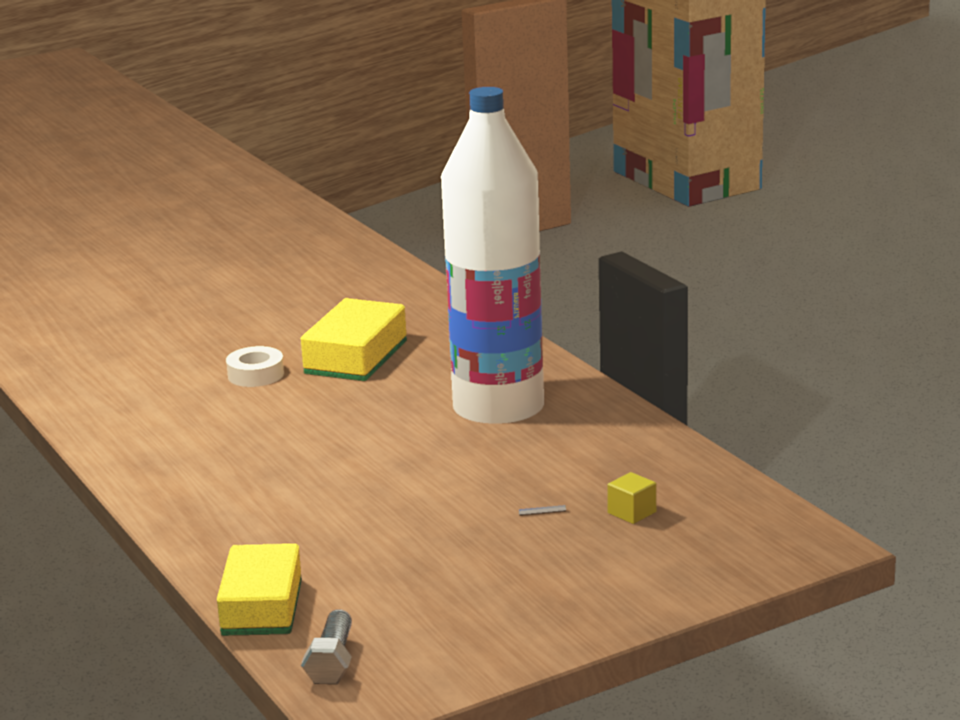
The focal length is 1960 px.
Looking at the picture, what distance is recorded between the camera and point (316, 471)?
1779mm

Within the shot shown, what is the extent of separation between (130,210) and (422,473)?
837 mm

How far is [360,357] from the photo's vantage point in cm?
194.3

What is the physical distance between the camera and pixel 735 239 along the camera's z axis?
4684mm

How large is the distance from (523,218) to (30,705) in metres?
1.547

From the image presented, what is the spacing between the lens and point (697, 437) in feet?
5.944

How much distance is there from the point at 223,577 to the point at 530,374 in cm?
42.3

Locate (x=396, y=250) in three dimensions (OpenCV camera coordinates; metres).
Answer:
(-0.097, -0.128, 2.287)

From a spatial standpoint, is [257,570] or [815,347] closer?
[257,570]

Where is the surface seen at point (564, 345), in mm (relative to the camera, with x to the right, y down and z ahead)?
(179, -31, 4149)

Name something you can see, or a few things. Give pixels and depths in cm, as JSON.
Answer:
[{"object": "bottle", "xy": [493, 269], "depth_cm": 179.2}, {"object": "sponge", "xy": [259, 590], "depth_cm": 152.4}]

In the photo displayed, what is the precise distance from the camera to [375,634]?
4.994 feet

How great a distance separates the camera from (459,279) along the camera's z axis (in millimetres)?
1810

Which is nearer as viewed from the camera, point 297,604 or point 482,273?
point 297,604

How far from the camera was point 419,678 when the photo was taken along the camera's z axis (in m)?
1.463

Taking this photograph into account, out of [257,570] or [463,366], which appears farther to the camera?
[463,366]

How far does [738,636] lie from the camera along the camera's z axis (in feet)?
5.060

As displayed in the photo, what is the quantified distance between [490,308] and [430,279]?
1.310 feet
